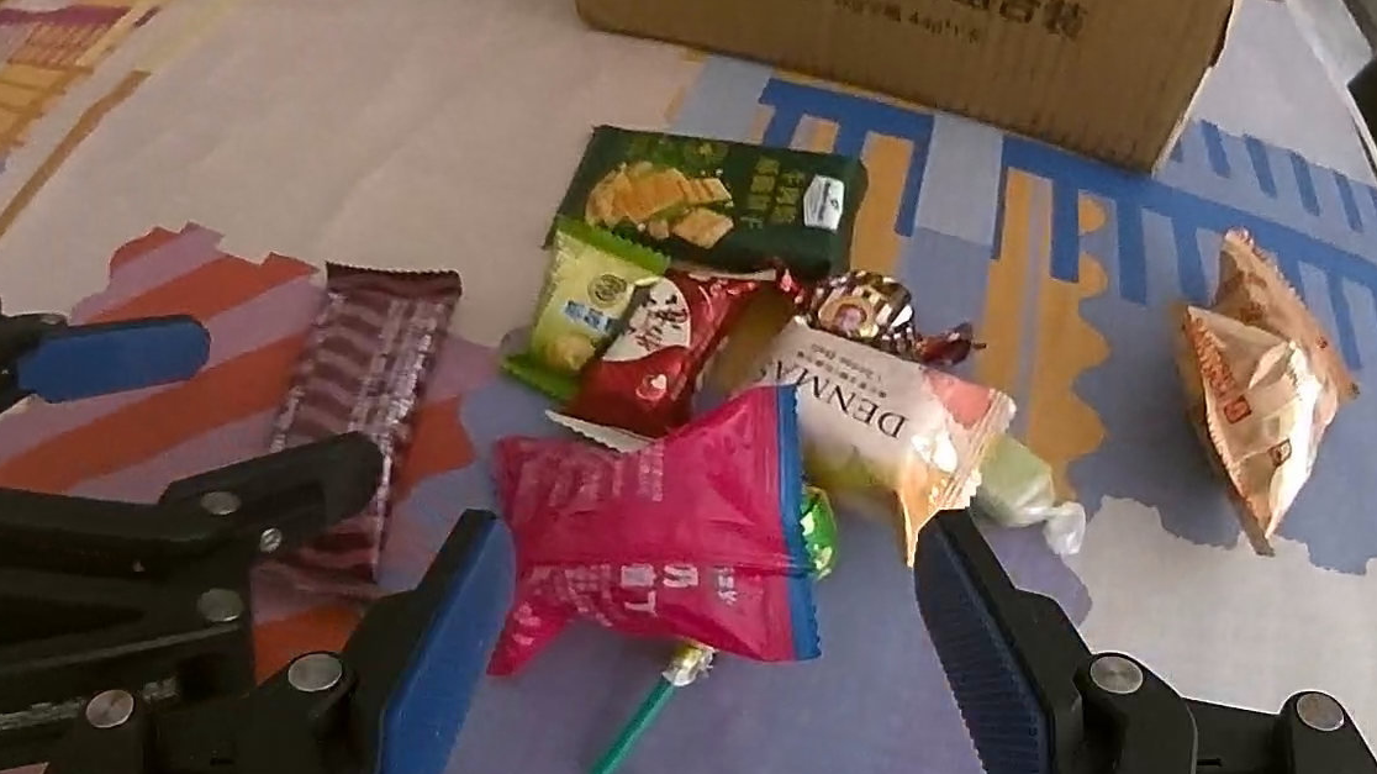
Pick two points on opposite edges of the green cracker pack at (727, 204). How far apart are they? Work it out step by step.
Actual size ≈ 8.6 cm
Opposite edges: (571, 185), (853, 221)
Size in pixels = √((853 − 571)² + (221 − 185)²) = 284 px
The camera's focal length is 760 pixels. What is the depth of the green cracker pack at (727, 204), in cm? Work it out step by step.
Distance from the camera = focal length × actual size ÷ size in pixels = 760 × 8.6 ÷ 284 = 23.0 cm
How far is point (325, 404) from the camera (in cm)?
17.8
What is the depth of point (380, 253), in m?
0.219
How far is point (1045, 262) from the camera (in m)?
0.217
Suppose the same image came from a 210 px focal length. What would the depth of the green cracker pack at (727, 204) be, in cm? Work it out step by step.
Distance from the camera = focal length × actual size ÷ size in pixels = 210 × 8.6 ÷ 284 = 6.4 cm
